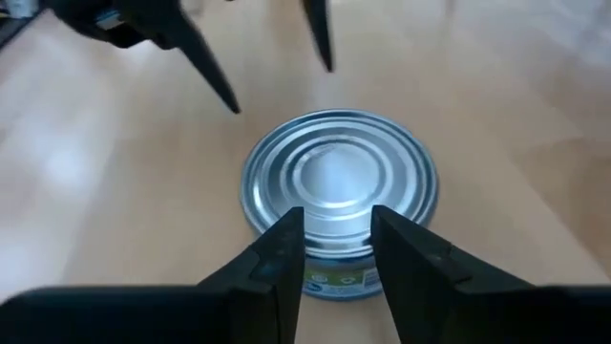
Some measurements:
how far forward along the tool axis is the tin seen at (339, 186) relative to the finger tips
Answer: 2.5 cm
